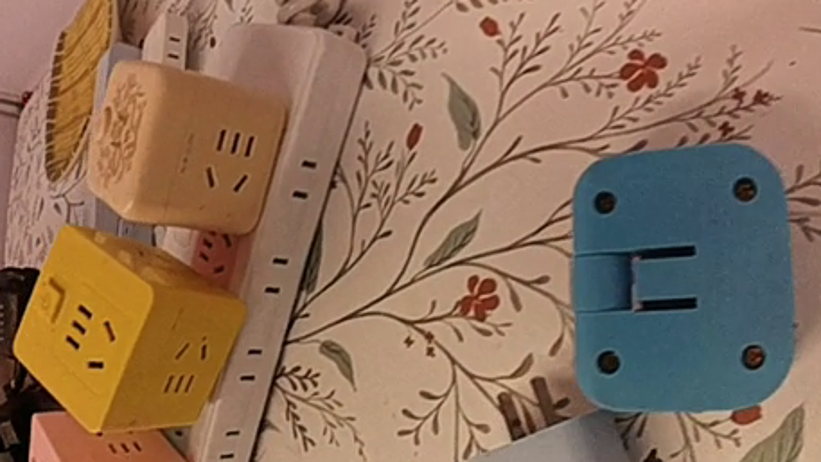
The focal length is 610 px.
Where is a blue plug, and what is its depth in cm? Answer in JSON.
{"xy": [681, 256], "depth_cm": 13.6}
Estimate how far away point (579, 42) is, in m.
0.189
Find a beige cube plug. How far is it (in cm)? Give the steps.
Location: (185, 142)
Endpoints: (166, 223), (199, 74)
Apparent size = sqrt((199 - 166)**2 + (223 - 74)**2) = 153 px
Actual size ~ 5.5 cm
Depth = focal length * actual size / apparent size = 610 * 5.5 / 153 = 21.9 cm
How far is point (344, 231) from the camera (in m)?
0.253
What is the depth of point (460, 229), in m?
0.211
